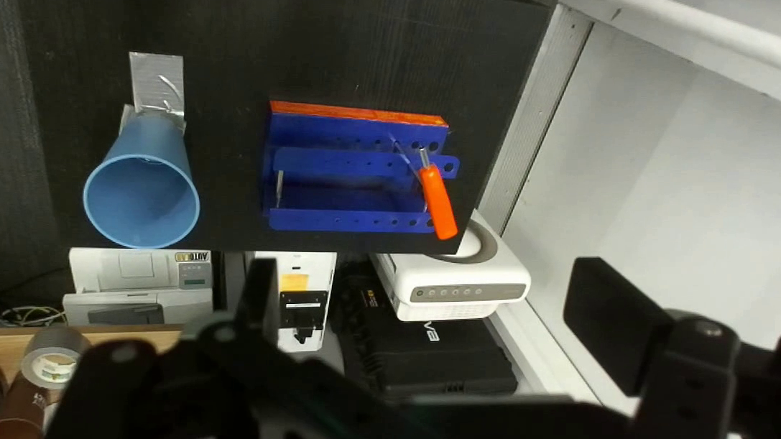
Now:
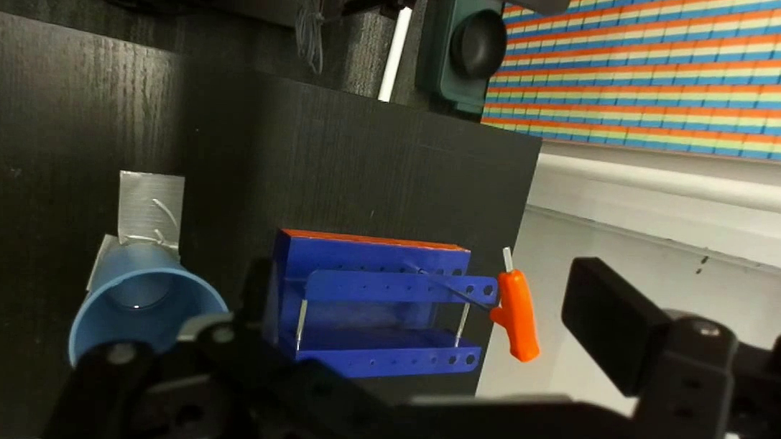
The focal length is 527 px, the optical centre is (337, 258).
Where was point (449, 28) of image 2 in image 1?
out of view
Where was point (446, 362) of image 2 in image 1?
[407, 224]
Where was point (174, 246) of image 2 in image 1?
[180, 114]
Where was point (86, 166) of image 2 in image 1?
[102, 48]
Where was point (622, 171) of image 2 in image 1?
[695, 20]
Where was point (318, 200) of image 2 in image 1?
[304, 76]
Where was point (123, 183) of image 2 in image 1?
[132, 63]
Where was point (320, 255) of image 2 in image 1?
[301, 128]
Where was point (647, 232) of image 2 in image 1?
[741, 81]
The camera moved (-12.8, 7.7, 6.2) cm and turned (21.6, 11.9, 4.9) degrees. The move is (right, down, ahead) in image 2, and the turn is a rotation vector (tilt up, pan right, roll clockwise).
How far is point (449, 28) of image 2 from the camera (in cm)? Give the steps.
In image 1: out of view, so can't triangulate
Depth by eye ≈ 142.9 cm
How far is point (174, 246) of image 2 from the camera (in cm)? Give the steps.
In image 1: (180, 114)
Lens distortion: small
Without the rotation = (180, 114) rotated by (-21.6, -11.9, -4.9) degrees = (52, 333)
Disparity in x = 52 − 174 = -122 px
Pixels from centre = 52 − 337 = -285 px
Depth = (focal length × move right − pixels from centre × move ahead) / disparity = (527 × (-12.8) − (-285) × 6.2) / (-122) = (-6745.6 − (-1767)) / (-122) = -4978.6 / (-122) = 40.8 cm
